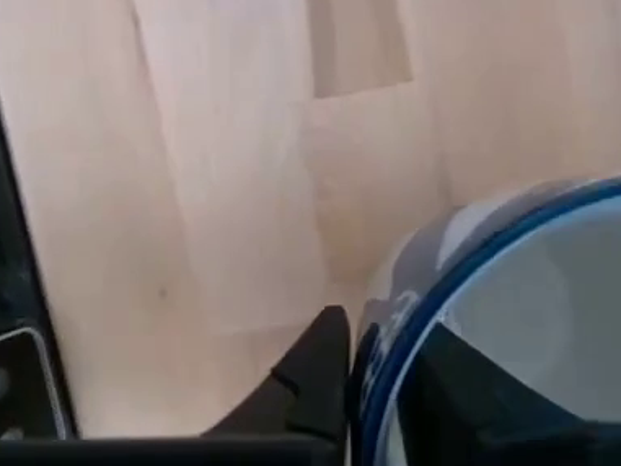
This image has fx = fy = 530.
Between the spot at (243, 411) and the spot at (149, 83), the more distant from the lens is the spot at (149, 83).
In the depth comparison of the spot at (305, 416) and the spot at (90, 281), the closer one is the spot at (305, 416).
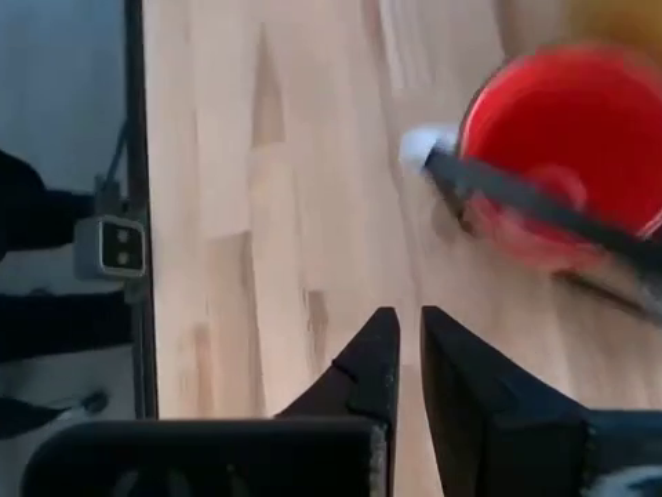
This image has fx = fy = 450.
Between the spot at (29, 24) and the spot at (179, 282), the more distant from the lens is the spot at (29, 24).
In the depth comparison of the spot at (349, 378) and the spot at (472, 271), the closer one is the spot at (349, 378).
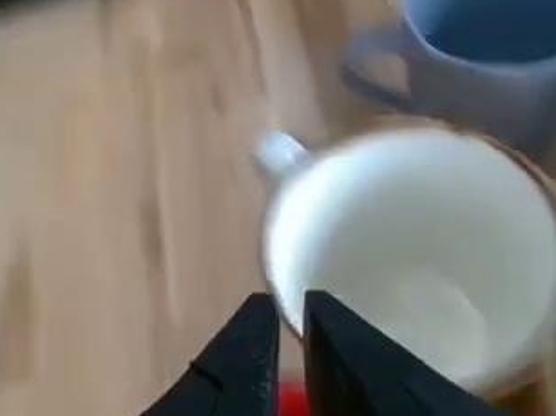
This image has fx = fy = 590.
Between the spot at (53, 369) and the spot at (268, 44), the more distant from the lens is the spot at (268, 44).
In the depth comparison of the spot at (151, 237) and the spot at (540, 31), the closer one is the spot at (540, 31).
